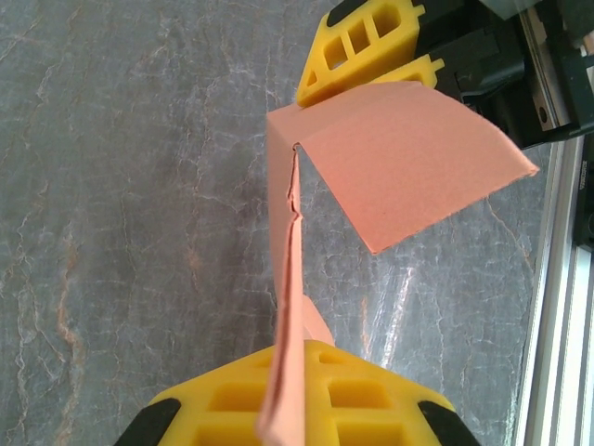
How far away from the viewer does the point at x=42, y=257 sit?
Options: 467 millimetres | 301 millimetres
301 millimetres
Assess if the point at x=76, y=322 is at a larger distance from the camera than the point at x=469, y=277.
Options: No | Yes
No
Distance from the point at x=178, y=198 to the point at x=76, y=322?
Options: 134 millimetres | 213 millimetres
134 millimetres
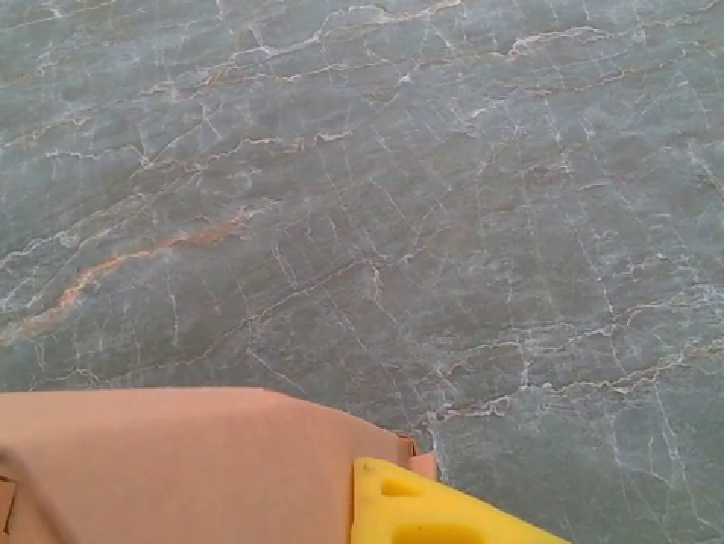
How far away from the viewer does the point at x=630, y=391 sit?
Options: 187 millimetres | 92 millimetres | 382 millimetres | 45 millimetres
187 millimetres
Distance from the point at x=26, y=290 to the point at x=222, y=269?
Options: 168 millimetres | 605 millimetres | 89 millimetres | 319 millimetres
89 millimetres
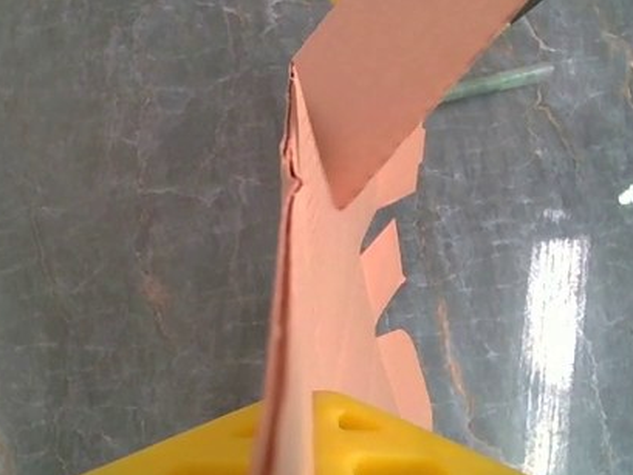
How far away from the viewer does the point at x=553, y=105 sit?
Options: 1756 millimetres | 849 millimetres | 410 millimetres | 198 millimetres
410 millimetres
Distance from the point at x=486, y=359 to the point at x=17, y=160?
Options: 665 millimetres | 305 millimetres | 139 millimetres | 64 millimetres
305 millimetres
